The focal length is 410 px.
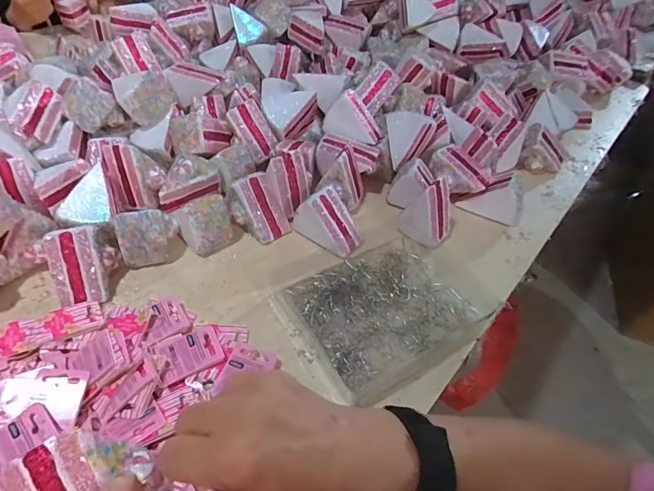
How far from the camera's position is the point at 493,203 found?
0.643 m

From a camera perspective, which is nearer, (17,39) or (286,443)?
(286,443)

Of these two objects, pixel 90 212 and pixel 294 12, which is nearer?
pixel 90 212

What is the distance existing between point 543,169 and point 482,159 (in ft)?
0.857

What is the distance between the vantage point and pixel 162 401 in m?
0.385

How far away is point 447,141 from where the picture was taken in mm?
673

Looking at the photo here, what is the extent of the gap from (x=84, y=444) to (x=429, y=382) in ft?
1.106

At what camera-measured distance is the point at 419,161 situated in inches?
24.49

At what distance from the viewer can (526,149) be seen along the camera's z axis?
2.596 ft

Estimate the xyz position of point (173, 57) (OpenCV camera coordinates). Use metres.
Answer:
(-0.283, -0.347, 0.749)

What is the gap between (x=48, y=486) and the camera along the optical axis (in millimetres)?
210

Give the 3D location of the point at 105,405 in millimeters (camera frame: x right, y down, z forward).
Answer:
(-205, 148, 376)

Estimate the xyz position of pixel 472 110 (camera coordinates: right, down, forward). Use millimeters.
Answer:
(268, -249, 749)

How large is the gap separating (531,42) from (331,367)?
3.521 ft

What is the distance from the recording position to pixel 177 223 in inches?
20.94

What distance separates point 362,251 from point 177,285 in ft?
0.799

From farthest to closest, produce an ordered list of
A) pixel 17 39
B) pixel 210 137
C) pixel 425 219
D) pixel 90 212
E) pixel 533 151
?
pixel 17 39 → pixel 533 151 → pixel 210 137 → pixel 425 219 → pixel 90 212

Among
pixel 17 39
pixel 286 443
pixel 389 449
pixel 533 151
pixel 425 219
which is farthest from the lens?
pixel 17 39

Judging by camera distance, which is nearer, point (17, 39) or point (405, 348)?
point (405, 348)

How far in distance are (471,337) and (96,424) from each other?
0.407m

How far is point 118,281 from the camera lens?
19.48 inches

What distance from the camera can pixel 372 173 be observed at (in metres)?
0.687

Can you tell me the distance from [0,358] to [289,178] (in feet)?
1.226
